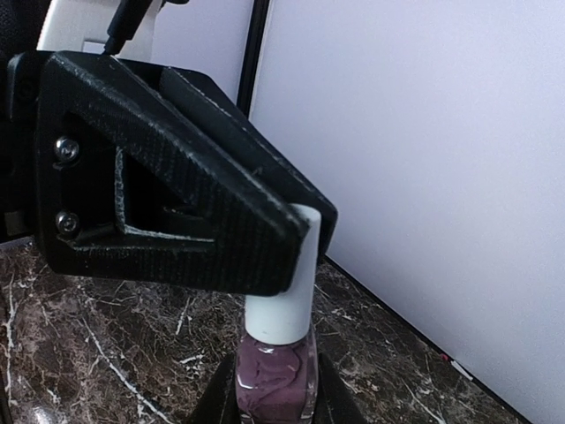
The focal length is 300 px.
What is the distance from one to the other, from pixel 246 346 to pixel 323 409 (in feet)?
0.08

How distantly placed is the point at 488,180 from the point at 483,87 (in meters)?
0.16

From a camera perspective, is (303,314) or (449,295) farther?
(449,295)

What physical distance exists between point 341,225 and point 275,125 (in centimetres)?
30.9

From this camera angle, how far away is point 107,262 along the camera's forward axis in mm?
77

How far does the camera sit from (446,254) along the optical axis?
0.51m

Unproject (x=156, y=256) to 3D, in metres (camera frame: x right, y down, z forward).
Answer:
(-0.030, 0.011, 0.072)

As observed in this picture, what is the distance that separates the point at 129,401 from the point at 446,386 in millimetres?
555

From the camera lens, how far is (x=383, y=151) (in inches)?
22.20

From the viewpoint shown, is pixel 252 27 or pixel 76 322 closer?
pixel 76 322

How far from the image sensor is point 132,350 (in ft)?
1.38

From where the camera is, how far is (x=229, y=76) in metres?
0.77

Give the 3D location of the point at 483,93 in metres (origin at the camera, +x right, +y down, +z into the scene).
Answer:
(0.345, -0.196, 0.389)

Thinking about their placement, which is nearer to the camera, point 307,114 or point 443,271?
point 443,271

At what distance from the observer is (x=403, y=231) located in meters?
0.57

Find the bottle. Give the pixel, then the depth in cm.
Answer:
(275, 375), 6.8 cm

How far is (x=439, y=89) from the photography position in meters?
0.45

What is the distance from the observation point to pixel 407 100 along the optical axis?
49.8 centimetres
